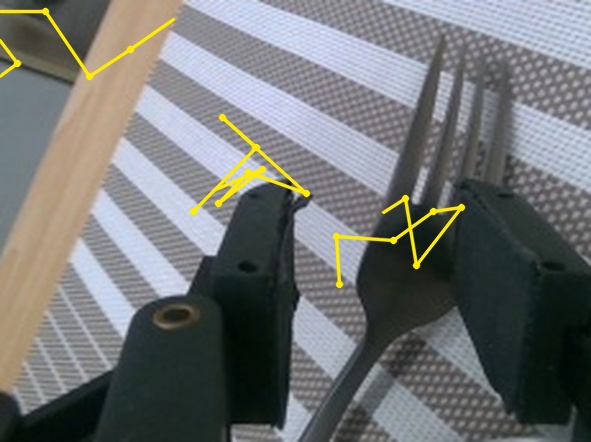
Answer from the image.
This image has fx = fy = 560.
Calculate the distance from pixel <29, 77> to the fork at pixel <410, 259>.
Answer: roughly 51.4 in
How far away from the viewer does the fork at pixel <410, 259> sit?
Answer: roughly 4.2 in
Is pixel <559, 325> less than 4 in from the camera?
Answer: yep
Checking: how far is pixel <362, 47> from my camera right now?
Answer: roughly 5.9 in
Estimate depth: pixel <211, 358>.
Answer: roughly 2.5 in
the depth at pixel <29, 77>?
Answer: roughly 48.0 in
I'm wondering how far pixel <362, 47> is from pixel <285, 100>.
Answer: roughly 1.1 in
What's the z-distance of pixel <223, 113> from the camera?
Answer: roughly 7.2 in
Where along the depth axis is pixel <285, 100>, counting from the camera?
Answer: roughly 6.5 in
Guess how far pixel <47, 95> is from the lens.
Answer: roughly 49.8 in
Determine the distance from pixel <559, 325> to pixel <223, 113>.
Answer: roughly 5.3 in
